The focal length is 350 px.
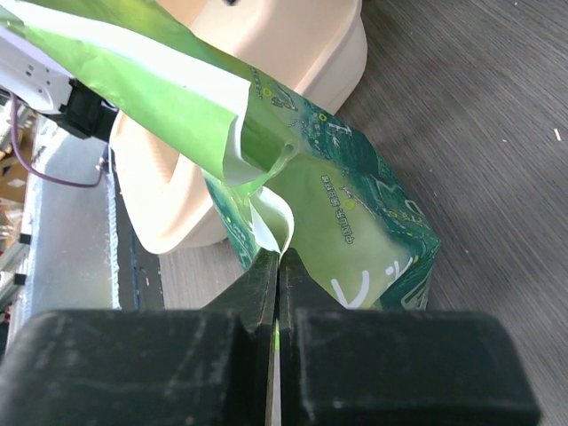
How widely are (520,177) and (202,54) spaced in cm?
24.0

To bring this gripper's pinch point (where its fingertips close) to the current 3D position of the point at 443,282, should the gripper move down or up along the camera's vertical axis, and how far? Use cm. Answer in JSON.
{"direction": "down", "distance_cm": 3.7}

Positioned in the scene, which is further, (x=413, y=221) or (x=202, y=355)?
(x=413, y=221)

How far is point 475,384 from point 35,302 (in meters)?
0.96

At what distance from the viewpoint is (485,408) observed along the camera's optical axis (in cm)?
2.9

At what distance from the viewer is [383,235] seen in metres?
0.17

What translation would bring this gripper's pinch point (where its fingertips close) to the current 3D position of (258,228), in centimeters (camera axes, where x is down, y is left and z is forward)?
(-1.1, 0.8, -0.7)

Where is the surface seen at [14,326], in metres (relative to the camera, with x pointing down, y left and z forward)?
(0.267, 0.636, 0.808)

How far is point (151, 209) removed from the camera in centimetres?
38.9

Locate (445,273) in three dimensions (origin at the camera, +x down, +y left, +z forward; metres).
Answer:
(0.048, -0.125, 0.270)

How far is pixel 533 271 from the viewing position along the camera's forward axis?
236mm

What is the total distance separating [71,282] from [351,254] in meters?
0.70

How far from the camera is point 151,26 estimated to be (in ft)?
0.47

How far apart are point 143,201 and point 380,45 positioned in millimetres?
317

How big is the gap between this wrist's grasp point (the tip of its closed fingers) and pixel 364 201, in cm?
5.7

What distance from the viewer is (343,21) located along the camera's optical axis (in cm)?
29.4

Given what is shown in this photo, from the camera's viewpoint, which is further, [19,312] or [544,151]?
[19,312]

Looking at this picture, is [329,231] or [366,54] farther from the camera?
[366,54]

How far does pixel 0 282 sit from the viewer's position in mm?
864

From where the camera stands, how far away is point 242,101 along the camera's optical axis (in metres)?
0.12

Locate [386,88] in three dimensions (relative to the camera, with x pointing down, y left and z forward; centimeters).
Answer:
(-12.5, -10.2, 34.8)

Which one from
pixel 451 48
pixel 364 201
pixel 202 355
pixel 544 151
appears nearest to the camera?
pixel 202 355

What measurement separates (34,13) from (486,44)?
1.062 feet

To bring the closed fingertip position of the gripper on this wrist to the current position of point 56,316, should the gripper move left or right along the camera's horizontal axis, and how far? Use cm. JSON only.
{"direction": "left", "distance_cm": 2.0}

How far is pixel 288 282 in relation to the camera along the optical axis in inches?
3.91

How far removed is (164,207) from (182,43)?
0.24m

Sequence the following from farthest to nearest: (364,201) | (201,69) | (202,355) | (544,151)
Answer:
(544,151) > (364,201) > (201,69) > (202,355)
